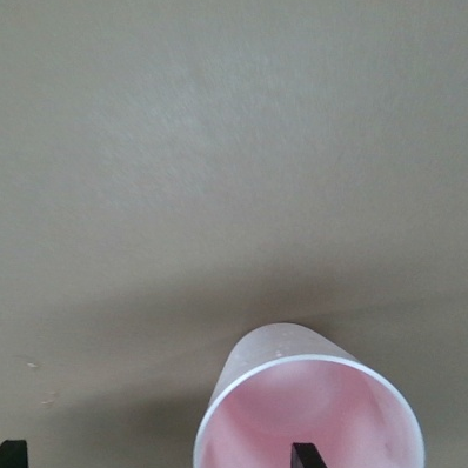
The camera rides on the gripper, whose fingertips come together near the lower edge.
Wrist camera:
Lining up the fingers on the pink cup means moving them 6.1cm to the right and 0.1cm up.
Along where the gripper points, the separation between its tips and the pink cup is 7.1cm.
